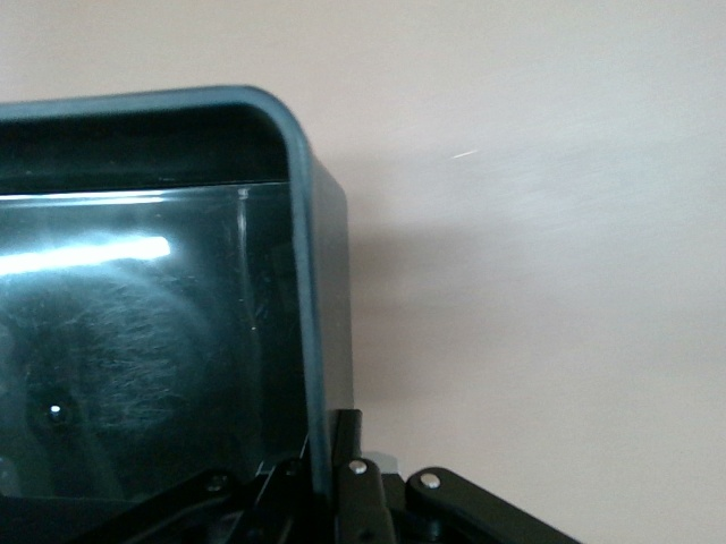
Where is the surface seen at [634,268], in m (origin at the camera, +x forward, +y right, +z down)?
(0.262, 0.161, -0.003)

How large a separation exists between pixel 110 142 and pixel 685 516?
36.1 centimetres

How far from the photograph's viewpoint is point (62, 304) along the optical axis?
199 mm

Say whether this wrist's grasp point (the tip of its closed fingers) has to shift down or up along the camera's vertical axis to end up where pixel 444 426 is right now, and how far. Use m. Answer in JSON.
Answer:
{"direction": "down", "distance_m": 0.043}

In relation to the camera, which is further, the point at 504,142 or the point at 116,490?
the point at 504,142

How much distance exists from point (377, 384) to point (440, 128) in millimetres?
172

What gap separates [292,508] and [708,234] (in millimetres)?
277

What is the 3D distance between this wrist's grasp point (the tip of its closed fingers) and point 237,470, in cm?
7.0

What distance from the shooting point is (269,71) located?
0.29m

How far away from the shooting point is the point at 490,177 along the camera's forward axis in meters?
0.27

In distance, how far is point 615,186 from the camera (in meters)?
0.26

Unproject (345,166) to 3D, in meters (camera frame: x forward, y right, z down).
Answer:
(0.285, -0.013, -0.070)

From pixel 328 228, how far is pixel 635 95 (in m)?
0.23

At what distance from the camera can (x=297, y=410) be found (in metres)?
0.20

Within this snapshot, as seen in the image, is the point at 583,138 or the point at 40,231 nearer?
the point at 40,231

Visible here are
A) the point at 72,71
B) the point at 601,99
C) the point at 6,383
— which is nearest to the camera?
the point at 6,383

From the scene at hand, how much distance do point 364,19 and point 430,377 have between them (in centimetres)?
23.3

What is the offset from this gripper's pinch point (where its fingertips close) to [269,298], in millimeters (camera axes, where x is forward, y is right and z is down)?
(24, -30, -49)

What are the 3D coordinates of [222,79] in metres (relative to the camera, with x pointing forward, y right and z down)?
(0.293, -0.096, -0.130)

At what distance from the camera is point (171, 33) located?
296mm

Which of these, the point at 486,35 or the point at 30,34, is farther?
the point at 30,34

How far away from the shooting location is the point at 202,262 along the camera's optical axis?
0.617 feet

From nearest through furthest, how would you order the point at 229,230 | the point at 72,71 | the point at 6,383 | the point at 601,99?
1. the point at 229,230
2. the point at 6,383
3. the point at 601,99
4. the point at 72,71

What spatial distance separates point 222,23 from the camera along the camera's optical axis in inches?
11.38

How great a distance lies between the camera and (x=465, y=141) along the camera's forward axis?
0.27 metres

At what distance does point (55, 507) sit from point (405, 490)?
200 mm

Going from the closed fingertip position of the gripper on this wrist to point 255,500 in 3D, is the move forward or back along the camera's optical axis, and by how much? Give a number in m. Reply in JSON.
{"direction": "back", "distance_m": 0.061}
